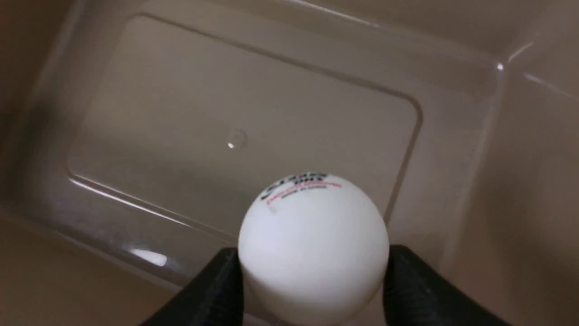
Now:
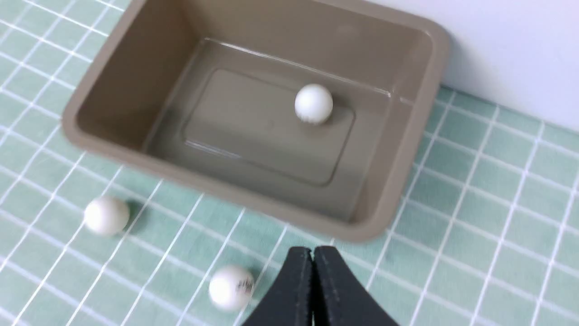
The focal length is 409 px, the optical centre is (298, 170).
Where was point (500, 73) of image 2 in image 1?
out of view
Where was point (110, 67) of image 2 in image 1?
out of view
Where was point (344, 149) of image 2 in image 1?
[399, 195]
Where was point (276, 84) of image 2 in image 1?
[254, 46]
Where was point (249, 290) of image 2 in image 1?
out of view
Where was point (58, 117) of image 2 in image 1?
out of view
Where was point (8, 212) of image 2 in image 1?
out of view
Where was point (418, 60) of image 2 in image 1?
out of view
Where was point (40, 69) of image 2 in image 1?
out of view
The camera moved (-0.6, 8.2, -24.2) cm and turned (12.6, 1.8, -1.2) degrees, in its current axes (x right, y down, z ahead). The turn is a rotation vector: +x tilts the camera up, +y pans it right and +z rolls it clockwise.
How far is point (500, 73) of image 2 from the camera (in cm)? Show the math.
In image 1: out of view, so can't triangulate
Depth ≈ 42.4 cm
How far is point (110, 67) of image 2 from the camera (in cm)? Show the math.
In image 1: out of view, so can't triangulate
Depth ≈ 39.3 cm
